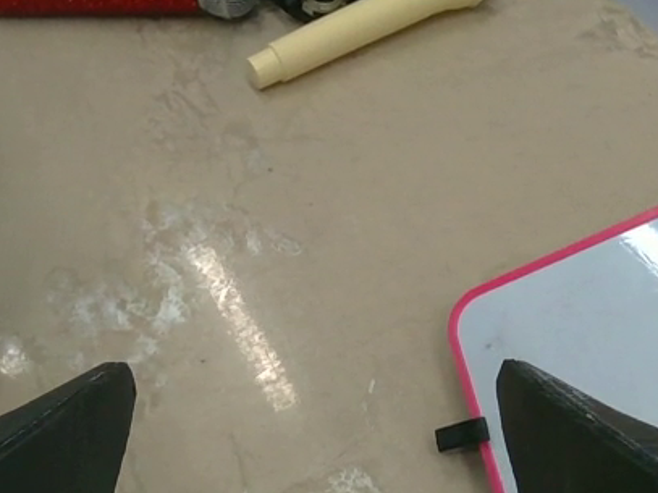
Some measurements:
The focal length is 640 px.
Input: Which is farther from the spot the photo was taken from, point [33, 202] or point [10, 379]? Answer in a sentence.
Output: Ranking point [33, 202] and point [10, 379] by depth, the farther comes out as point [33, 202].
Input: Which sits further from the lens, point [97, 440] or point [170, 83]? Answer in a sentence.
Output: In terms of distance to the camera, between point [170, 83] and point [97, 440] the larger belongs to point [170, 83].
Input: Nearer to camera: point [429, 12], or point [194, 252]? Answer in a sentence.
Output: Between point [194, 252] and point [429, 12], the nearer to the camera turns out to be point [194, 252].
